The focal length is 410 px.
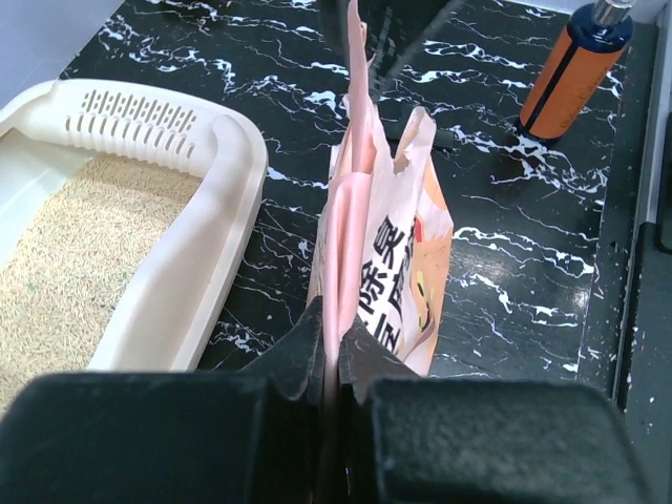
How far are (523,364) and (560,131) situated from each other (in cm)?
26.9

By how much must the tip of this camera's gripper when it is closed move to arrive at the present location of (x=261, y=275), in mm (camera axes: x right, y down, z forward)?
(-76, 1, 275)

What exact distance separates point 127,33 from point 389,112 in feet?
1.31

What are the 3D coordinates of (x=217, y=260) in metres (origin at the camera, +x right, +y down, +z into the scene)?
(-0.099, 0.004, 0.337)

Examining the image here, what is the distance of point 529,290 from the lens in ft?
1.34

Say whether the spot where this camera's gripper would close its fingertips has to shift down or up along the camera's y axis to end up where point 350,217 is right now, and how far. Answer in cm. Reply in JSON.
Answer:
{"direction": "up", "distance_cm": 3.0}

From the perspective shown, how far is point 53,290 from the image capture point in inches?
15.80

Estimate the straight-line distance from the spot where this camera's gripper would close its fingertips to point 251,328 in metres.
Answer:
0.27

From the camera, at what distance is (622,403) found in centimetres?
36.2

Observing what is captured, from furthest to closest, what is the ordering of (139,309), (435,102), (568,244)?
(435,102)
(568,244)
(139,309)

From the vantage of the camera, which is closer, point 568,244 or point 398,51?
point 398,51

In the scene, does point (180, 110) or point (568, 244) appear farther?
point (568, 244)

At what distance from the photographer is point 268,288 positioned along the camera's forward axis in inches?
16.49

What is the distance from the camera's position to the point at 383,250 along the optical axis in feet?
0.66

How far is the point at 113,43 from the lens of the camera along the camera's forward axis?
0.57 m

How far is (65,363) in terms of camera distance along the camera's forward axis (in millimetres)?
374

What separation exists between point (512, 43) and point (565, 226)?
278mm

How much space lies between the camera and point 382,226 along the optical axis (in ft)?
0.67

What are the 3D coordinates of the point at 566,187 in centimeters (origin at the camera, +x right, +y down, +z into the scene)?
(25.7, -7.7, 45.6)

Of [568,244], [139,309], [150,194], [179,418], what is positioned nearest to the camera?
[179,418]

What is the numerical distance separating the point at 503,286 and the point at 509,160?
0.16 meters

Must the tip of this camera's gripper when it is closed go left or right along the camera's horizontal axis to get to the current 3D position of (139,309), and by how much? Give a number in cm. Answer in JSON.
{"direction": "left", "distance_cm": 12.8}

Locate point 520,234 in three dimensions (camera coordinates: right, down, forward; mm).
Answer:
(195, -23, 434)

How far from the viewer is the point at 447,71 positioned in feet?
1.74

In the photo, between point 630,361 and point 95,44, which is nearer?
point 630,361

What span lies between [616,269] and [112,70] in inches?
26.25

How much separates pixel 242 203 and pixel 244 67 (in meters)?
0.28
